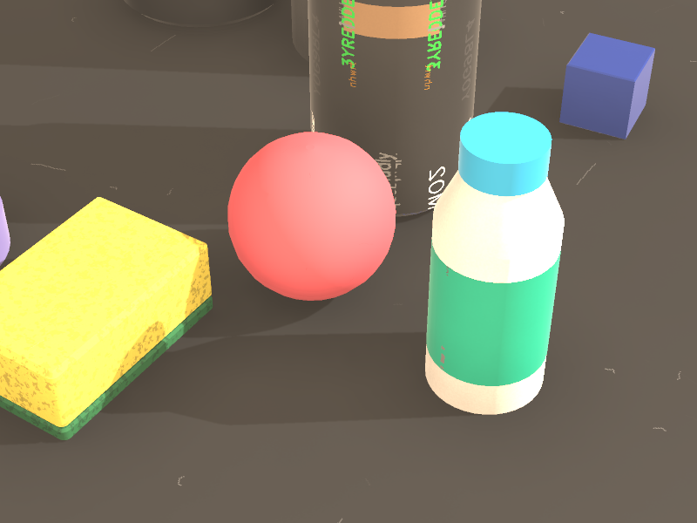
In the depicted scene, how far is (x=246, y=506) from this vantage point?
447 millimetres

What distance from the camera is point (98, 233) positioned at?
50.7 centimetres

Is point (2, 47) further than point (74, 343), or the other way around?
point (2, 47)

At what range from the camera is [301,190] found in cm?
48.4

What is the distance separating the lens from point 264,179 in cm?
49.0

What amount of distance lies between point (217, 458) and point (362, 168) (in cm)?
12.2

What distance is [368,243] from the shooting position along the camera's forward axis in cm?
49.4

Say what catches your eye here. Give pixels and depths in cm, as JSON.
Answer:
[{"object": "sponge", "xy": [94, 312], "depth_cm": 47.2}, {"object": "cube", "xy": [606, 85], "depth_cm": 60.1}]

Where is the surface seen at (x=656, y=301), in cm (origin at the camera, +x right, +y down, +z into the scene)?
(12.5, 1.6, 52.7)

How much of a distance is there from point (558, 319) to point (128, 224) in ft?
0.574

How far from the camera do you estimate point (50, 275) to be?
487 mm

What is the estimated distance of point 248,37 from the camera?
27.04 inches

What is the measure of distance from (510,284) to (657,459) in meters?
0.087

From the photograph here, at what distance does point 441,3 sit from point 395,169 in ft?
0.254

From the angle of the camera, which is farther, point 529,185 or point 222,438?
point 222,438

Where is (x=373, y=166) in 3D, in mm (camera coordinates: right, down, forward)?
(10, -37, 503)

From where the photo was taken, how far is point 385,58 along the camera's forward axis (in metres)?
0.511

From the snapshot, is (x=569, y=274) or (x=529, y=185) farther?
(x=569, y=274)
